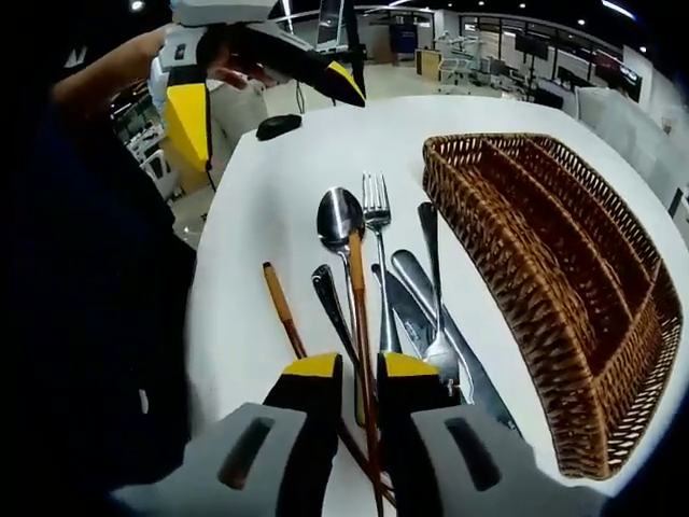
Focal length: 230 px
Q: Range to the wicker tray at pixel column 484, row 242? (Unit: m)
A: 0.151
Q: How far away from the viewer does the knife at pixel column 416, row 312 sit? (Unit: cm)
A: 15.3
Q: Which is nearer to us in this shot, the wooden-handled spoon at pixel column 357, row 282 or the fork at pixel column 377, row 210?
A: wooden-handled spoon
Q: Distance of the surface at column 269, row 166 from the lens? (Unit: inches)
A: 12.4
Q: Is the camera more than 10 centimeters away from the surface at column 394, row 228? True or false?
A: true
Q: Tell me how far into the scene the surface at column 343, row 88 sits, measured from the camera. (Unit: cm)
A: 15.4
